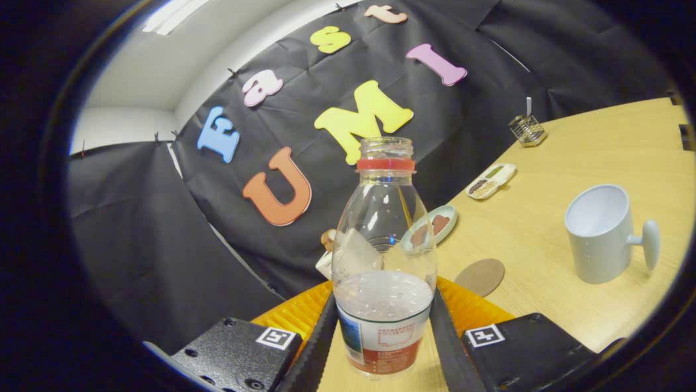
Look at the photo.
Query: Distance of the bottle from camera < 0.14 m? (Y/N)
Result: Y
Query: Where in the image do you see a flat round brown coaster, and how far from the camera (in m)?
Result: (480, 276), 0.274 m
